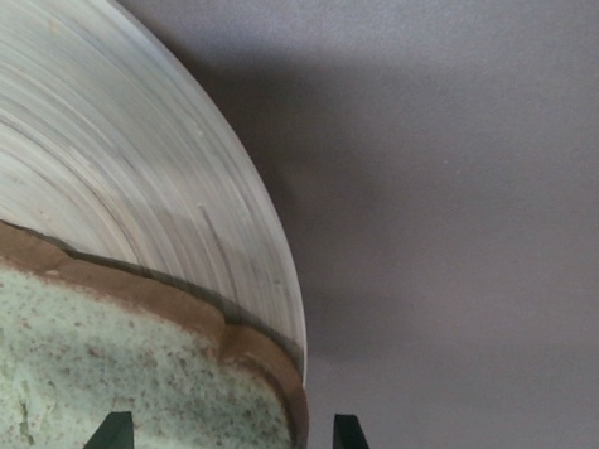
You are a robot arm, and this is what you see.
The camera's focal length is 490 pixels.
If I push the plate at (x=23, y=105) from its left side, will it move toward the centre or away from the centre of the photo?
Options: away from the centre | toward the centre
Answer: toward the centre
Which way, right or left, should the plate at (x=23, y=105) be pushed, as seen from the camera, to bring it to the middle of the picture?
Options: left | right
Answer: right
